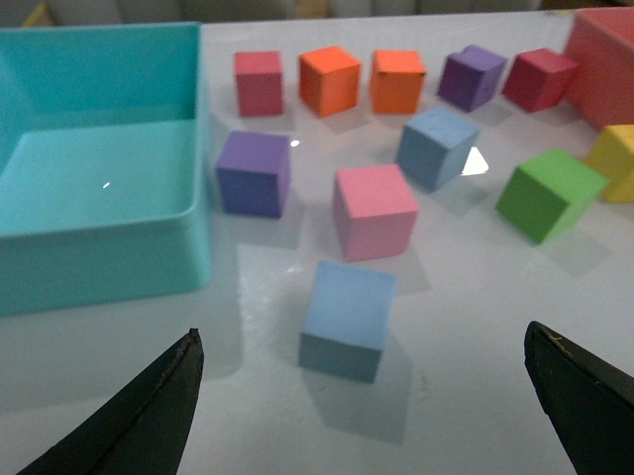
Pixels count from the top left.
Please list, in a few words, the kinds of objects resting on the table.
Coloured blocks, a teal bin and a red container.
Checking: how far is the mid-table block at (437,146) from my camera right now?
39.5 centimetres
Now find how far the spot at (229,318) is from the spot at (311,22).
63.0 centimetres
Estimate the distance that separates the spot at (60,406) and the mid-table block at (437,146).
38.8 centimetres
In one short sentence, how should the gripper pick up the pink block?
Align the jaws with two opposite sides of the pink block and close them gently, taking care not to strike the neighbouring blocks.
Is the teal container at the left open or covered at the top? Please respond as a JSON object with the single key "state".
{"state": "open"}
